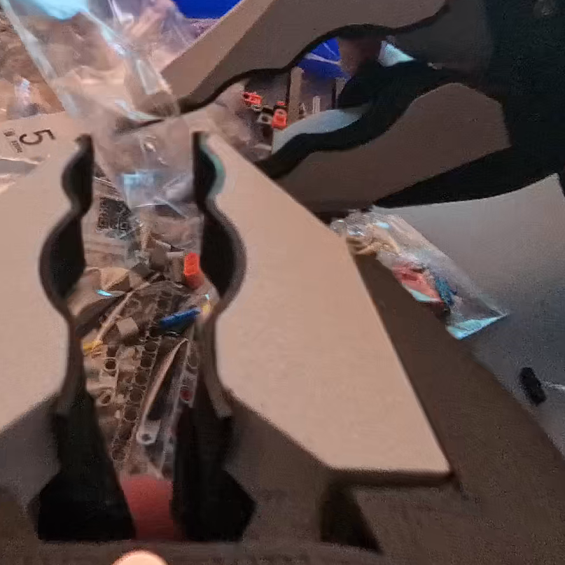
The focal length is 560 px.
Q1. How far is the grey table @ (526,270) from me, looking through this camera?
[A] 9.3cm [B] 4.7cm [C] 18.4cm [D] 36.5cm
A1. [D] 36.5cm

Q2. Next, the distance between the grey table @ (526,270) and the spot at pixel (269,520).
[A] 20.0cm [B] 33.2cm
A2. [B] 33.2cm

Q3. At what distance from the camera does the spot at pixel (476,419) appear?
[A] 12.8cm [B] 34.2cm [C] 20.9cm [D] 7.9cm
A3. [D] 7.9cm

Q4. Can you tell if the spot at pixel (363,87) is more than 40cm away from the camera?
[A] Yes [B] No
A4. [B] No

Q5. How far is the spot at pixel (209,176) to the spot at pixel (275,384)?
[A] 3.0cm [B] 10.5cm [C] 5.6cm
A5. [C] 5.6cm

